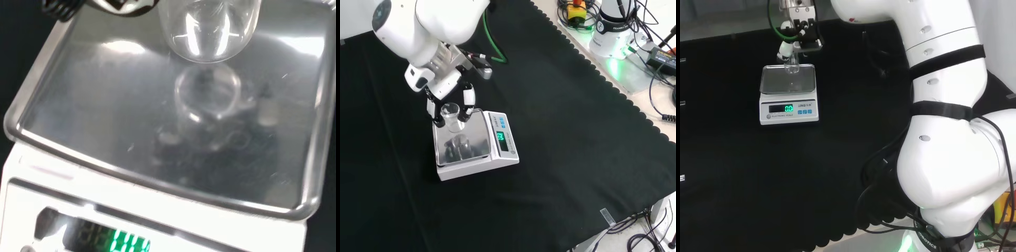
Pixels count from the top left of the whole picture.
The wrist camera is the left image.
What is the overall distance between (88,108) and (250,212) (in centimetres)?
12.2

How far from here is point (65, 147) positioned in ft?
0.683

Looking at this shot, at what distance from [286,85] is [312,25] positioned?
0.050 meters

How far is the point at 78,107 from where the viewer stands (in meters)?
0.216

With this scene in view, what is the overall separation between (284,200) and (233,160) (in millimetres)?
35

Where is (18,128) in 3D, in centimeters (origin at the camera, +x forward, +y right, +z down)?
(20.8, -9.7, 0.1)

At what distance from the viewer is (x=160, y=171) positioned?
0.195 meters

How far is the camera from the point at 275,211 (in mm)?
179

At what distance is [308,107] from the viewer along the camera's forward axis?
19.8cm

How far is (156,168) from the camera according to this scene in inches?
7.71

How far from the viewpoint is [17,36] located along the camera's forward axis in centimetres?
26.6

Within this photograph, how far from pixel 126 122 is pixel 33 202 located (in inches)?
3.23

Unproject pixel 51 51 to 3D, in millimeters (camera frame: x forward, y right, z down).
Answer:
(230, -84, -53)

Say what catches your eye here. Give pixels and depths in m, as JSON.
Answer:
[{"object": "pan", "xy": [79, 115], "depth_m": 0.214}]

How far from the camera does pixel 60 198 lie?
0.209m
